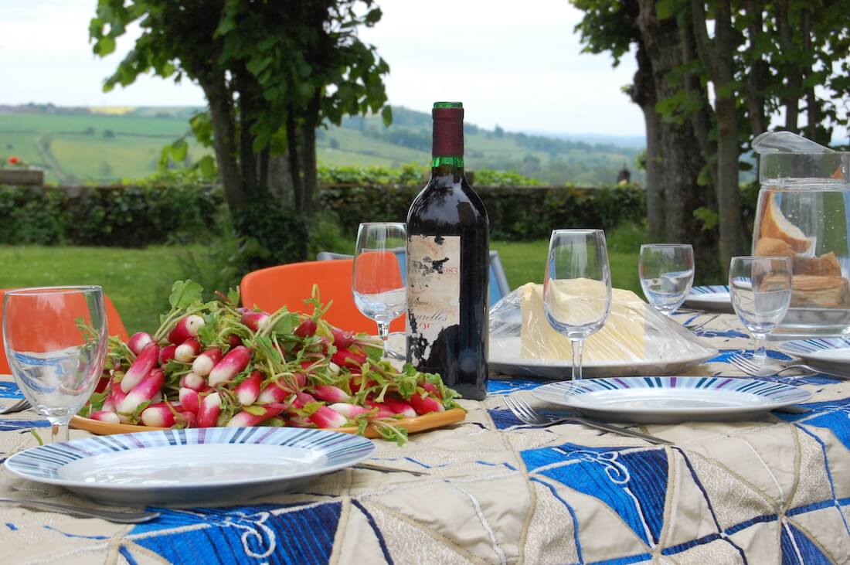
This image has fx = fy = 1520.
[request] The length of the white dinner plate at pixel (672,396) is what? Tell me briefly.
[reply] Somewhere around 0.27 m.
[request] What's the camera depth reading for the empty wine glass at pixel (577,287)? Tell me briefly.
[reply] That's 1.52 m.
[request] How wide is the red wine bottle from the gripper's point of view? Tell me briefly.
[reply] 0.08 m, roughly.
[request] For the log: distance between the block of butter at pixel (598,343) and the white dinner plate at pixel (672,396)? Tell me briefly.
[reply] Just about 0.22 m.
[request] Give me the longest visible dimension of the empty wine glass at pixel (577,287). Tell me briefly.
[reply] Around 0.15 m long.
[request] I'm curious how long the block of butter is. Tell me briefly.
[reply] Approximately 0.14 m.
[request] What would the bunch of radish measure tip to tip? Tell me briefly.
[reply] I'd guess 0.32 m.
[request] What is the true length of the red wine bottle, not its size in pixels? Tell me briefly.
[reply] Somewhere around 0.28 m.
